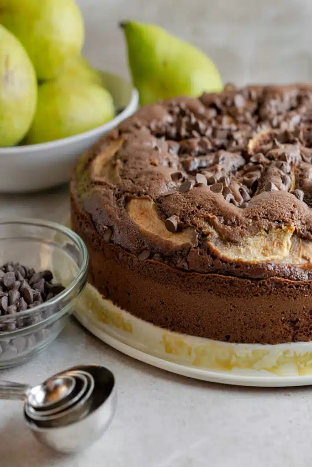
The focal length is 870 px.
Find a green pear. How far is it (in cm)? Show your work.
Location: (166, 64)
Endpoints: (120, 25), (219, 90)
Size in the image = sqrt((219 - 120)**2 + (90 - 25)**2) = 118 px
Physical size ~ 8.8 cm
Distance from the camera = focal length * physical size / size in the image = 870 * 8.8 / 118 = 64.9 cm
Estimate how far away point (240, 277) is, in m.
0.45
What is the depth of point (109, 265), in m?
0.48
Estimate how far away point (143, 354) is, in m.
0.47
